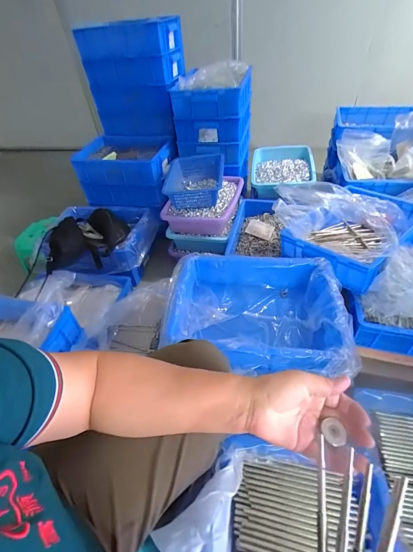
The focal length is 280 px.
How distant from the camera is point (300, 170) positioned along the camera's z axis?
1290mm

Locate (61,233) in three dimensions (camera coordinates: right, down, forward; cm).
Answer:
(-60.3, -17.6, 115.2)

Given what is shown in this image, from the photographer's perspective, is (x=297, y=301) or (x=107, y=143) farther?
(x=107, y=143)

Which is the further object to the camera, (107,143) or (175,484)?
(107,143)

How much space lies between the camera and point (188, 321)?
78.3cm

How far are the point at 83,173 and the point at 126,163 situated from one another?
0.216m

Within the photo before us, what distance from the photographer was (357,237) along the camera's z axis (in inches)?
36.59

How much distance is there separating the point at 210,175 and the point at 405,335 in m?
0.961

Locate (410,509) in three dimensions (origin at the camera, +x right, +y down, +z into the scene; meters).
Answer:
(0.457, 0.521, 0.622)

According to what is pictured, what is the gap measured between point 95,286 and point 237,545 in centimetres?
94.8

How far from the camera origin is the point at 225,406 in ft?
1.036

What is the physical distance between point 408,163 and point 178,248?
3.210 ft

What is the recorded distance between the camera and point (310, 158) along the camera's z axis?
135.5cm

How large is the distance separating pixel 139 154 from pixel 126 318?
30.77 inches

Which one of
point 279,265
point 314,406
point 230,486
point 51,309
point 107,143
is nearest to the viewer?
point 314,406

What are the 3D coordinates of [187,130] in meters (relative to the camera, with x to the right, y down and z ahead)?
(-0.081, -0.633, 1.207)

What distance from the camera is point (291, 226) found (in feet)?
3.013

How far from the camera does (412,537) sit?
0.583 m

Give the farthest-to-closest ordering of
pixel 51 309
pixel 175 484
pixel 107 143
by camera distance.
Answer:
pixel 107 143 → pixel 51 309 → pixel 175 484

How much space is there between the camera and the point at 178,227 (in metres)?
1.161

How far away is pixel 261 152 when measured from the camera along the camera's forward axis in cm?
142.9

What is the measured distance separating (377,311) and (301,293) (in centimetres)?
20.7

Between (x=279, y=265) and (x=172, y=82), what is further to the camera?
(x=172, y=82)
